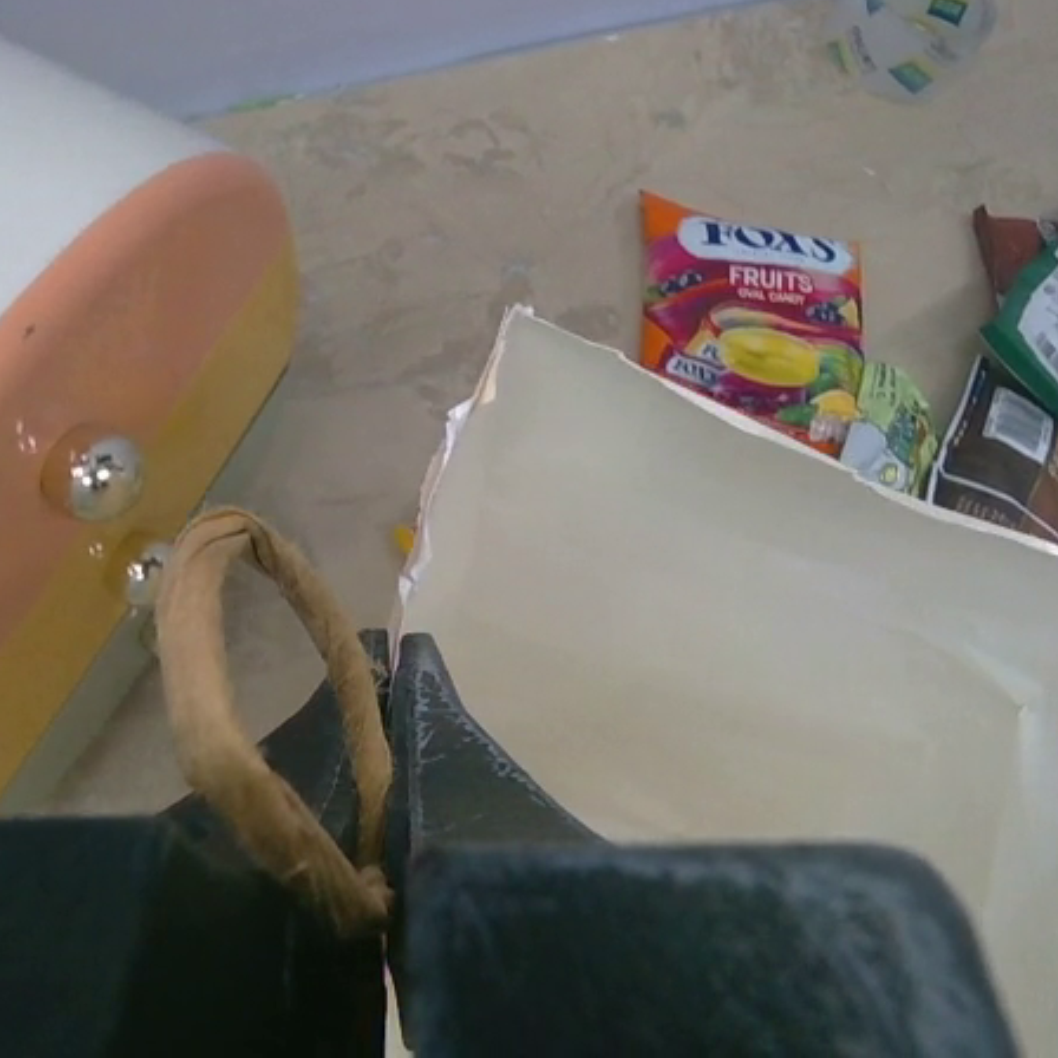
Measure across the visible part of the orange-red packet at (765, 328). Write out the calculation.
Real size ≈ 11.7 cm
Edge pixels: (645, 298), (861, 353)
Apparent size = √((861 - 645)² + (353 - 298)²) = 223 px
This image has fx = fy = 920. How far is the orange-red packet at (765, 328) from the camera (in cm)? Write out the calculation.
Depth = focal length × real size / apparent size = 920 × 11.7 / 223 = 48.3 cm
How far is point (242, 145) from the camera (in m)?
0.501
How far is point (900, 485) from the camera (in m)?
0.468
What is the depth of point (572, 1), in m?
0.558
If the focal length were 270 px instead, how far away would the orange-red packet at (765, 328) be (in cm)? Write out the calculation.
Depth = focal length × real size / apparent size = 270 × 11.7 / 223 = 14.2 cm
